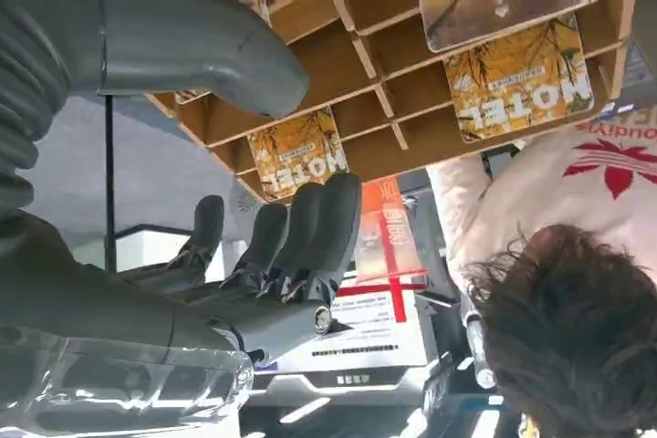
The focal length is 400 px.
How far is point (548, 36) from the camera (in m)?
0.175
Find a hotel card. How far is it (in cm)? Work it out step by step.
Position in the image: (297, 151)
Edges: (257, 168), (341, 140)
Span in the image = √((341 − 257)² + (168 − 140)²) = 89 px
Physical span ≈ 5.4 cm
Distance from the camera = focal length × physical span ÷ span in the image = 400 × 5.4 ÷ 89 = 24.3 cm
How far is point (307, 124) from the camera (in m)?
0.222
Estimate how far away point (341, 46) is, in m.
0.201
